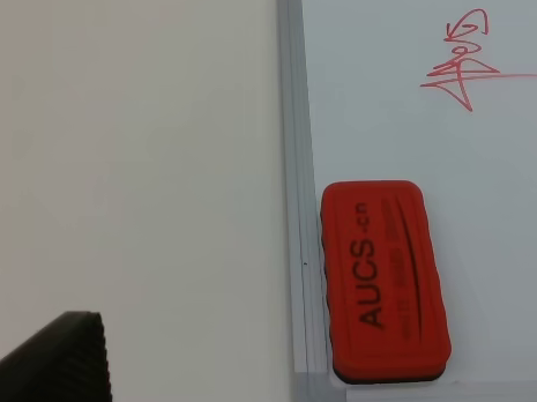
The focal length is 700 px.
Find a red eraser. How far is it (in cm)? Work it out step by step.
Location: (385, 303)
Edges: (377, 182), (394, 382)
Size in pixels = sqrt((394 - 377)^2 + (382 - 182)^2) = 201 px
True size ≈ 11.3 cm
Depth = focal length * true size / size in pixels = 700 * 11.3 / 201 = 39.4 cm
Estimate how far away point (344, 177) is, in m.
0.436
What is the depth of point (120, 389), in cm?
34.4
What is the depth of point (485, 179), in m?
0.439
